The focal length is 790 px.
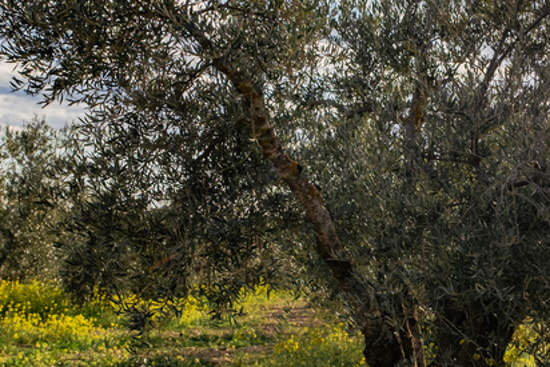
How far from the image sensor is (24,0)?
9.26 metres

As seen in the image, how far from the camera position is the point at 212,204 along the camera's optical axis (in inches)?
385

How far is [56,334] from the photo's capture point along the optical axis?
84.3 feet

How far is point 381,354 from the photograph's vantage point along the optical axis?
10.3m

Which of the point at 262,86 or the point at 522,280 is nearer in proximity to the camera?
the point at 522,280

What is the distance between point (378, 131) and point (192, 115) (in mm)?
2199

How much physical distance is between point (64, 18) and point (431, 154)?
4232mm

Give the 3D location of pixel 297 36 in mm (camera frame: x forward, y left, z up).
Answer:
(9335, -271, 1719)

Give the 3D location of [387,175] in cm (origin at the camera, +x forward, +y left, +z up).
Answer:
(832, -120, 8)

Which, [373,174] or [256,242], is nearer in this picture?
[373,174]

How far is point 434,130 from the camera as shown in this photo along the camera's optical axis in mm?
8475

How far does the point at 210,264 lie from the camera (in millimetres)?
10143

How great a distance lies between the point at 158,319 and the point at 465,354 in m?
3.97

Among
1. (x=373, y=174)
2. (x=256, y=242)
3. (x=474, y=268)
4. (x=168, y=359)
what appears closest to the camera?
(x=474, y=268)

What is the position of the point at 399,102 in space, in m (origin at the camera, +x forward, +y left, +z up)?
(9.78, -1.56, 1.02)

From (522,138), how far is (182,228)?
4216 millimetres

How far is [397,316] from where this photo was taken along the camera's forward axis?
8.65 meters

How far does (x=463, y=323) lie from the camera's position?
947 cm

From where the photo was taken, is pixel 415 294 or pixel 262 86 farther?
pixel 262 86

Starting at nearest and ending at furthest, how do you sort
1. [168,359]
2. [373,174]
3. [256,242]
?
1. [373,174]
2. [256,242]
3. [168,359]

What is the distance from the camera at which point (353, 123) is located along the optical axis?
9.62 meters

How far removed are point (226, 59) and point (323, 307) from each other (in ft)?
12.0

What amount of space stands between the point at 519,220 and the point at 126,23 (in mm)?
4883
